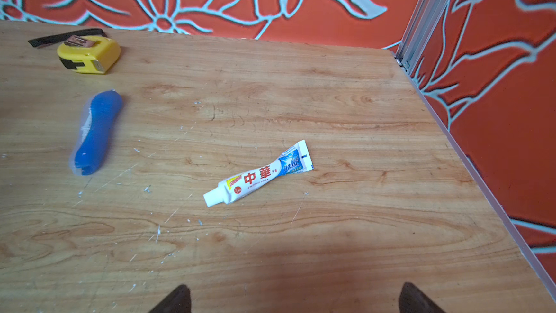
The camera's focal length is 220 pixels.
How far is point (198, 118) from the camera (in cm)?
25.1
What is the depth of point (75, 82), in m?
0.268
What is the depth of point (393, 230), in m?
0.193
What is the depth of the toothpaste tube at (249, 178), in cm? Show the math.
True size ≈ 10.3 cm
Opposite edges: (204, 197), (308, 154)
Size in the image = sqrt((308 - 204)^2 + (197 - 154)^2) = 113 px
Depth = focal length * true size / size in the image = 220 * 10.3 / 113 = 20.1 cm
